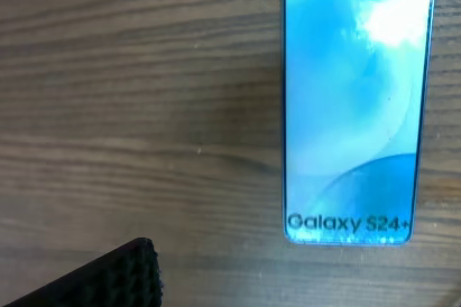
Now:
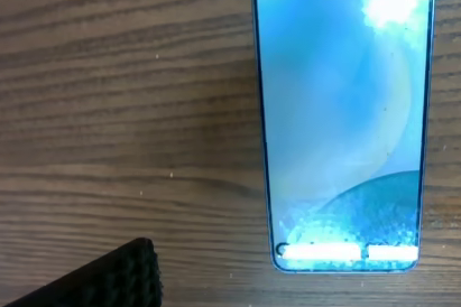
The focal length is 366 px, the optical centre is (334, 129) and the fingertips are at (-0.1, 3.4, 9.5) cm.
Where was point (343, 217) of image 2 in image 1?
[348, 194]
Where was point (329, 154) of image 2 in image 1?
[339, 137]
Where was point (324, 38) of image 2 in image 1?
[340, 36]
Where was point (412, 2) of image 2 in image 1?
[414, 10]
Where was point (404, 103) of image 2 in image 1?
[405, 95]
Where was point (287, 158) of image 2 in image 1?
[304, 140]
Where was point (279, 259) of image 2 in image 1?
[290, 230]
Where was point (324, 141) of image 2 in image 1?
[336, 125]
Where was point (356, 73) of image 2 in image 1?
[365, 68]
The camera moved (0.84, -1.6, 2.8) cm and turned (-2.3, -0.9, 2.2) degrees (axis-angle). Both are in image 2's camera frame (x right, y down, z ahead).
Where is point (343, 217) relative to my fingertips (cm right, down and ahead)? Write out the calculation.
Same point in image 1: (348, 194)
Lens distortion: small
With the camera's turn undone = (348, 194) rotated by (2.3, 0.9, -2.2) degrees = (356, 178)
Shift in y = 178 − 217 = -39 px
Pixels from centre = 178 − 129 = 49 px
Depth = (focal length × move down − pixels from centre × move ahead) / shift = (366 × (-1.6) − 49 × 2.8) / (-39) = (-585.6 − 137.2) / (-39) = -722.8 / (-39) = 18.5 cm
Right of the camera = (x − centre x) × depth / focal length = (343 − 334) × 18.5 / 366 = 0.5 cm
Down from the camera = (y − centre y) × depth / focal length = (217 − 129) × 18.5 / 366 = 4.4 cm
Offset = (right, down, depth) − fingertips = (0.5, 4.4, 18.5) − (-0.1, 3.4, 9.5) = (0.6, 1.0, 9.0) cm
Between the fingers? no
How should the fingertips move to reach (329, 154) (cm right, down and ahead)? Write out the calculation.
Same point in image 1: (339, 137)
Lens distortion: small
With the camera's turn undone = (339, 137) rotated by (2.3, 0.9, -2.2) degrees = (345, 122)
Shift in y = 122 − 154 = -32 px
Pixels from centre = 122 − 129 = -7 px
Depth = (focal length × move down − pixels from centre × move ahead) / shift = (366 × (-1.6) − (-7) × 2.8) / (-32) = (-585.6 − (-19.6)) / (-32) = -566 / (-32) = 17.7 cm
Right of the camera = (x − centre x) × depth / focal length = (329 − 334) × 17.7 / 366 = -0.2 cm
Down from the camera = (y − centre y) × depth / focal length = (154 − 129) × 17.7 / 366 = 1.2 cm
Offset = (right, down, depth) − fingertips = (-0.2, 1.2, 17.7) − (-0.1, 3.4, 9.5) = (-0.1, -2.2, 8.2) cm
Between the fingers? no
